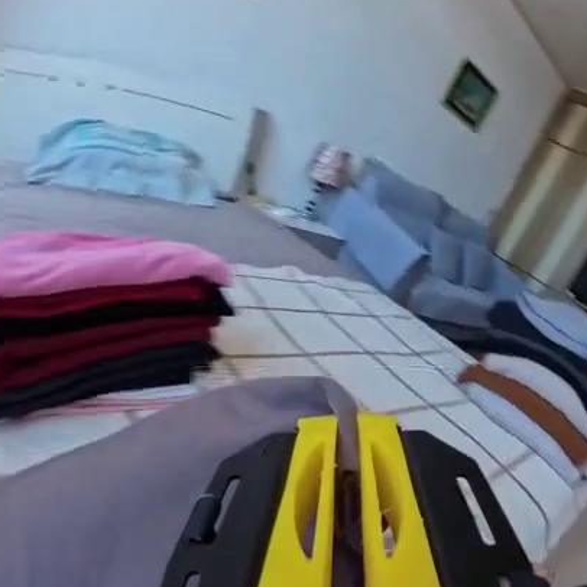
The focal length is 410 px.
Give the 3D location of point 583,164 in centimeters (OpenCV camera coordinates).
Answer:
(293.1, -159.1, 364.3)

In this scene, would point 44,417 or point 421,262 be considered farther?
point 421,262

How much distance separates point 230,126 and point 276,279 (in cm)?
163.3

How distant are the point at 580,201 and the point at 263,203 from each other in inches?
128.68

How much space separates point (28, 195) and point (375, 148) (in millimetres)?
2461

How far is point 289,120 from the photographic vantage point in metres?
2.707

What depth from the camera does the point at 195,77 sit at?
2289mm

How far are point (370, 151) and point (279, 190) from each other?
0.812m

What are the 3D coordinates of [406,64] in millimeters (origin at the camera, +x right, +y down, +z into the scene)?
(801, -1826, 2933)

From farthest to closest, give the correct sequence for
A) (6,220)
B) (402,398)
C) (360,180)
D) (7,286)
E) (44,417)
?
(360,180) > (6,220) > (402,398) > (44,417) > (7,286)

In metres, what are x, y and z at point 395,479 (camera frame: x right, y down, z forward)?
(0.024, 0.043, 0.087)

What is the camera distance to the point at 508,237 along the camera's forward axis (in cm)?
417.4

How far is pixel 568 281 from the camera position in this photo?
144.00 inches

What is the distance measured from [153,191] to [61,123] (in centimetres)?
76.3

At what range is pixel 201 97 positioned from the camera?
235.6 cm

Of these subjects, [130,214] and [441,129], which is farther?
[441,129]

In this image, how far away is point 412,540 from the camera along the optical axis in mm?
69

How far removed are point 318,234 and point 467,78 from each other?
212.0 centimetres

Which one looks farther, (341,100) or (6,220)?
(341,100)

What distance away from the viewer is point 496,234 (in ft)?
13.914

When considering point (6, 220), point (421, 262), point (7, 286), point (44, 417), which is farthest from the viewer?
point (421, 262)

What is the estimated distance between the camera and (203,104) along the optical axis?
7.790ft

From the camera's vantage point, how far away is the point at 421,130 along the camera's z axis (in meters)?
3.272
